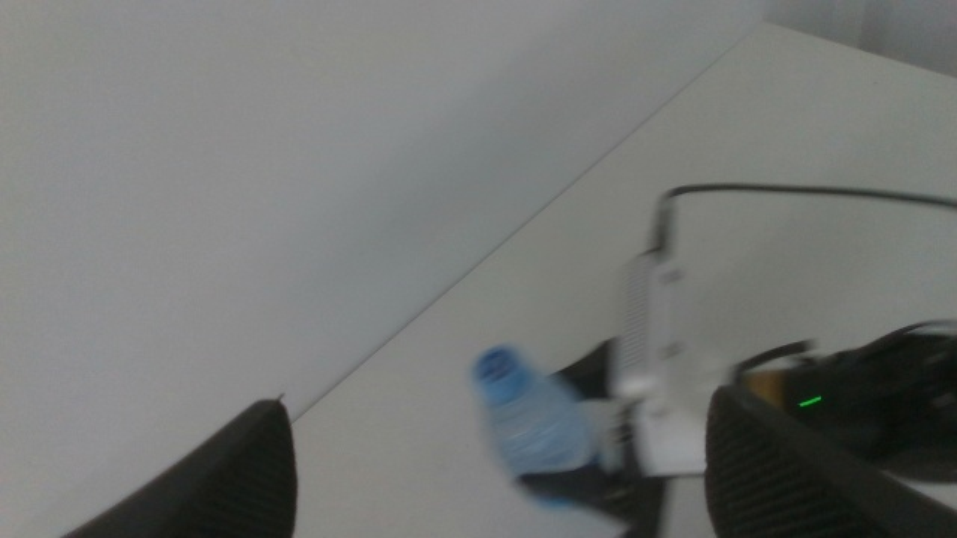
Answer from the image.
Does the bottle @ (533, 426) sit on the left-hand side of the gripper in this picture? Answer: No
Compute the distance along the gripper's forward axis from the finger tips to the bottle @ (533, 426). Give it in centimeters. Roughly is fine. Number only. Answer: 20
